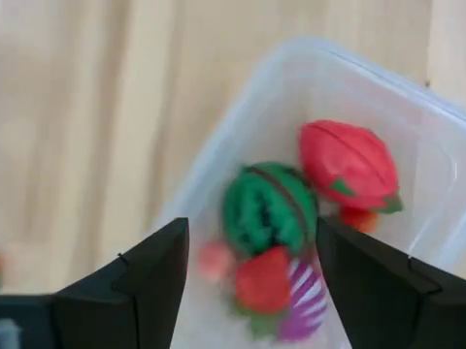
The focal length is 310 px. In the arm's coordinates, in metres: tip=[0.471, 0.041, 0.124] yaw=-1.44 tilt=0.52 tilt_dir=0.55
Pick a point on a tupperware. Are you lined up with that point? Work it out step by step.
Tupperware: at (453, 136)
Spot straight below the gripper: (268, 222)
Gap right in the picture ≈ 0.122 m
Gap up in the picture ≈ 0.058 m
Picture right, in the arm's axes = (cos(yaw), sin(yaw)) = (cos(-1.44), sin(-1.44)) = (0.130, -0.991)
Picture up, in the arm's axes = (-sin(yaw), cos(yaw)) = (0.991, 0.130)
Move = gap right × picture right + gap up × picture up = 0.122 × (0.130, -0.991) + 0.058 × (0.991, 0.130) = (0.073, -0.113) m
Goal = tip + move = (0.471, 0.041) + (0.073, -0.113) = (0.544, -0.072) m
Length of the move = √(0.073² + (-0.113)²) = 0.135 m
Lined up (within 0.02 m)? 0.135 ≥ 0.02, so no
